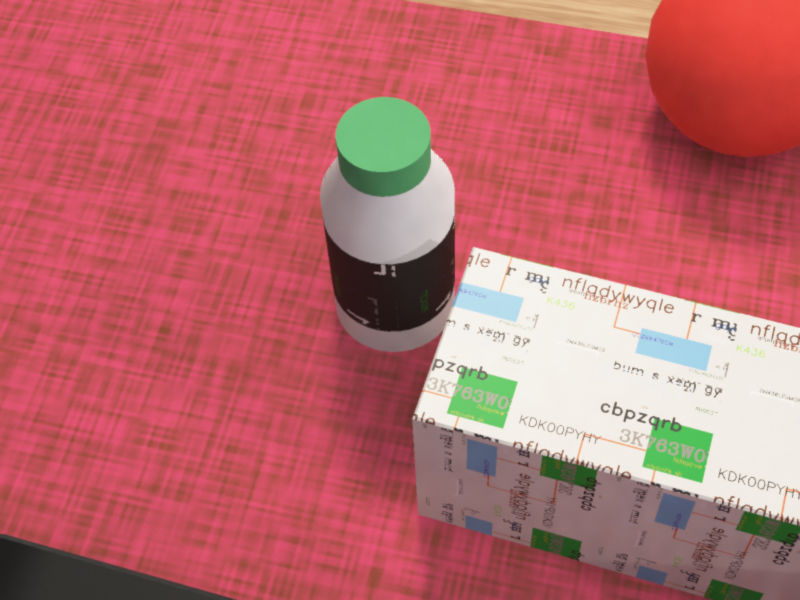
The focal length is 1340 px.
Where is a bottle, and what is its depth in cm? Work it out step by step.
Position in the image: (389, 227)
Edge pixels: (324, 224), (454, 224)
Size in pixels = 454 - 324 = 130 px
Real size ≈ 4.3 cm
Distance = focal length · real size / size in pixels = 1340 · 4.3 / 130 = 44.3 cm
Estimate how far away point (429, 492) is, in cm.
44.1
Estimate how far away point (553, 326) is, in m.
0.41
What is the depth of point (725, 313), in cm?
41.2
